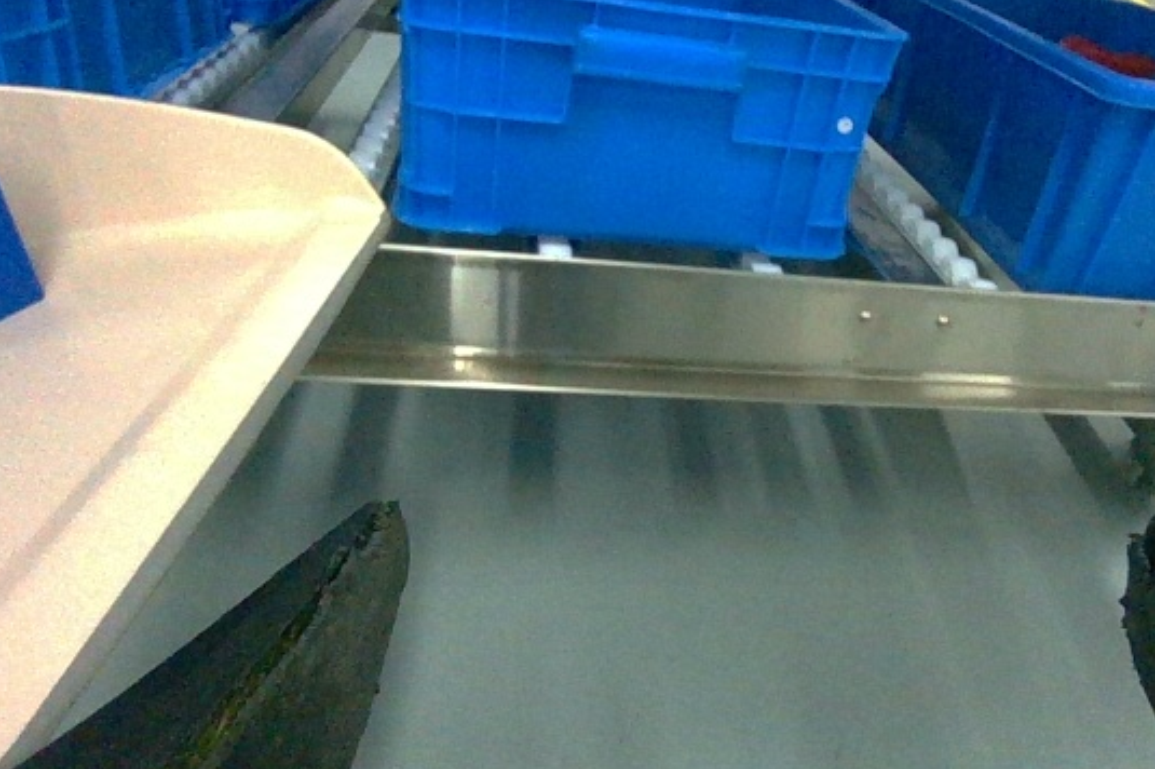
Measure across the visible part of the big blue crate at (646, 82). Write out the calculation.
Real size ≈ 31.1 cm
Edges: (405, 63), (874, 100)
Size in the image = √((874 - 405)² + (100 - 63)²) = 470 px
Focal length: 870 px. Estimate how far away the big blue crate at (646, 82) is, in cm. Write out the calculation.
Depth = focal length × real size / size in the image = 870 × 31.1 / 470 = 57.6 cm
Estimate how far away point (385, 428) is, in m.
0.834
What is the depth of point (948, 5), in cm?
79.5
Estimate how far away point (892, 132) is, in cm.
93.6
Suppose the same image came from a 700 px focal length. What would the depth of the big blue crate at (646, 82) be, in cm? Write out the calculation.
Depth = focal length × real size / size in the image = 700 × 31.1 / 470 = 46.3 cm
